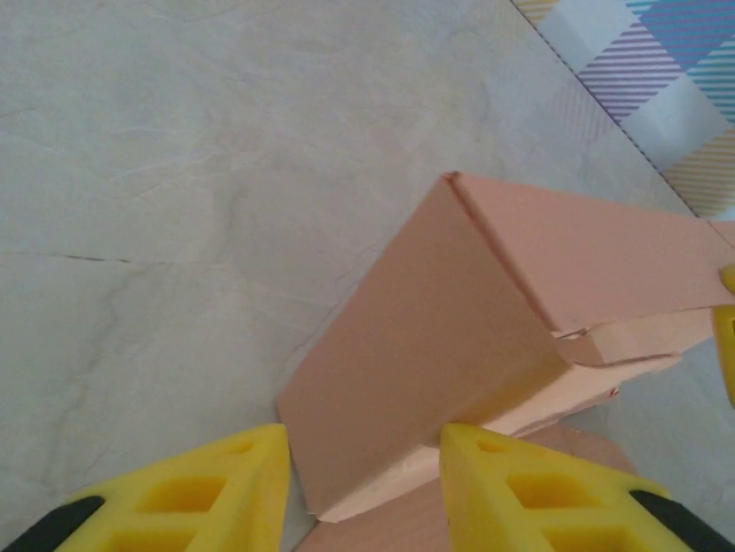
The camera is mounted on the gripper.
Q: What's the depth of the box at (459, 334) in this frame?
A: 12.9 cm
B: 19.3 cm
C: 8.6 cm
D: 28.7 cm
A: C: 8.6 cm
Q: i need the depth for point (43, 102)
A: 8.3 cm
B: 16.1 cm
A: B: 16.1 cm
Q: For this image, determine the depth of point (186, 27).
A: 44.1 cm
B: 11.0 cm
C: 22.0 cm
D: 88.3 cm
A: C: 22.0 cm
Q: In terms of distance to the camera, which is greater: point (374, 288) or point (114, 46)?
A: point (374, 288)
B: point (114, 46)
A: B: point (114, 46)
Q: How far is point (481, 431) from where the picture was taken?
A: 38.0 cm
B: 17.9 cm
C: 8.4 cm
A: C: 8.4 cm
